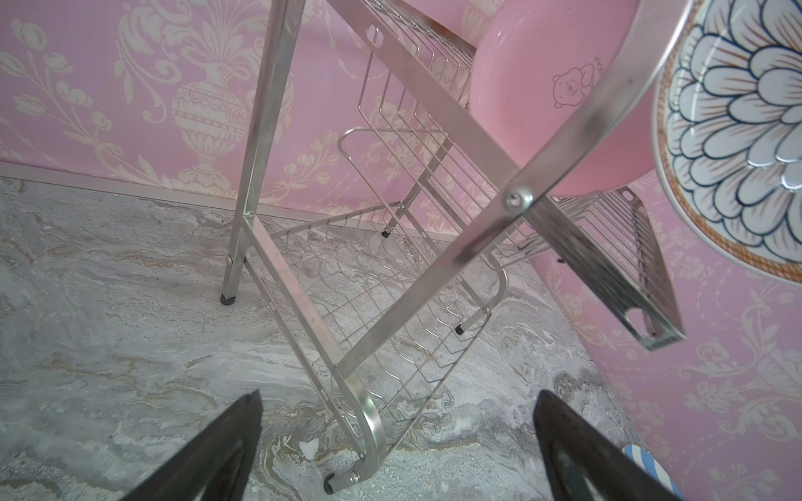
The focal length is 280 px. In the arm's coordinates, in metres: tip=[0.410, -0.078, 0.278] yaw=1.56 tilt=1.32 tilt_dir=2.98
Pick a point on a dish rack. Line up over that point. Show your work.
Dish rack: pixel (519, 198)
Spot straight below the gripper: below the image
Gap right in the image ~ 0.017 m
Gap up in the image ~ 0.051 m
Image right, in the arm's axes = (cos(yaw), sin(yaw)) = (cos(1.56), sin(1.56)) = (0.011, 1.000)
Image up, in the arm's axes = (-sin(yaw), cos(yaw)) = (-1.000, 0.011)
Move = gap right * image right + gap up * image up = 0.017 * (0.011, 1.000) + 0.051 * (-1.000, 0.011) = (-0.051, 0.018) m
Target = tip + move = (0.410, -0.078) + (-0.051, 0.018) = (0.359, -0.060) m
Distance to move = sqrt((-0.051)**2 + 0.018**2) = 0.054 m
Lined up before moving (within 0.02 m)? 0.054 >= 0.02, so no
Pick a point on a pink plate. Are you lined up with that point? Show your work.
Pink plate: pixel (543, 87)
Spot straight below the gripper: below the image
Gap right in the image ~ 0.118 m
Gap up in the image ~ 0.264 m
Image right, in the arm's axes = (cos(yaw), sin(yaw)) = (cos(1.56), sin(1.56)) = (0.011, 1.000)
Image up, in the arm's axes = (-sin(yaw), cos(yaw)) = (-1.000, 0.011)
Move = gap right * image right + gap up * image up = 0.118 * (0.011, 1.000) + 0.264 * (-1.000, 0.011) = (-0.263, 0.121) m
Target = tip + move = (0.410, -0.078) + (-0.263, 0.121) = (0.147, 0.043) m
Distance to move = sqrt((-0.263)**2 + 0.121**2) = 0.289 m
Lined up (within 0.02 m)? 0.289 >= 0.02, so no
